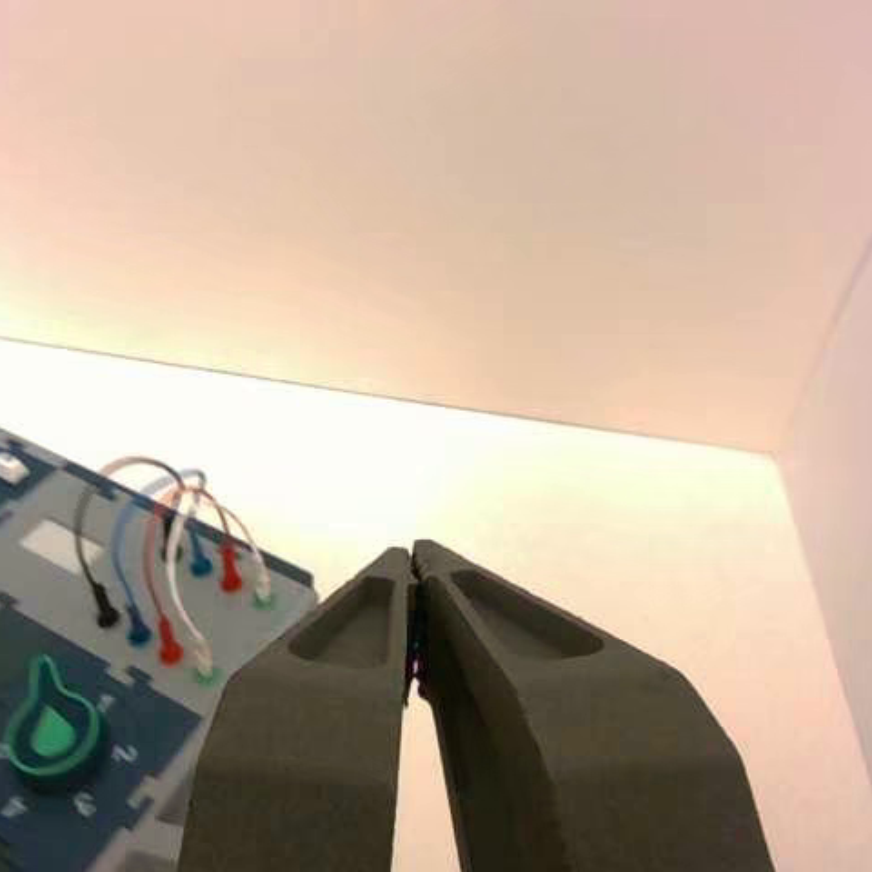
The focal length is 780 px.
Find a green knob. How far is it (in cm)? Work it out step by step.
Position in the image: (53, 734)
Endpoints: (22, 702), (89, 777)
Size in the image = sqrt((89 - 22)**2 + (777 - 702)**2) = 101 px
Actual size ~ 4.9 cm
Distance = focal length * actual size / size in the image = 780 * 4.9 / 101 = 37.8 cm
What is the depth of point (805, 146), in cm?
54.1
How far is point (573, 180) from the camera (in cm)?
58.6
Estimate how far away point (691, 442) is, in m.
0.706
